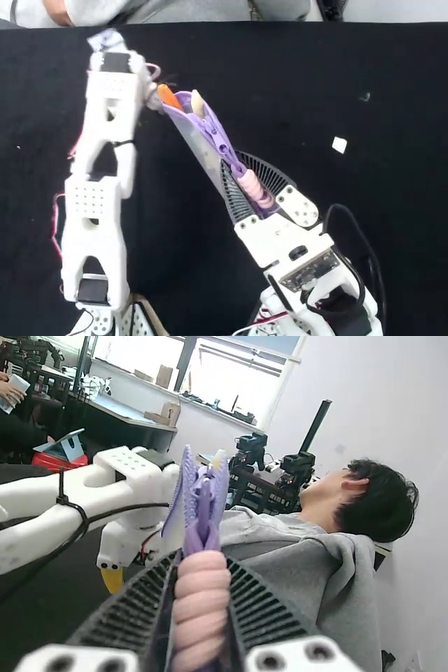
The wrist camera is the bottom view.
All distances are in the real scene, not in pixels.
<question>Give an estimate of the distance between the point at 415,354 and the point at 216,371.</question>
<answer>approx. 1.2 m</answer>
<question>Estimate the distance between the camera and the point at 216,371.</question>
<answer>approx. 2.2 m</answer>
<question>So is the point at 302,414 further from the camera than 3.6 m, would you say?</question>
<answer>nope</answer>
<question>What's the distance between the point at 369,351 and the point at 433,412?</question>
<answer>approx. 0.5 m</answer>
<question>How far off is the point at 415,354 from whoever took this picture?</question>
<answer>approx. 1.6 m</answer>
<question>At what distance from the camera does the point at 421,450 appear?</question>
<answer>approx. 1.6 m</answer>
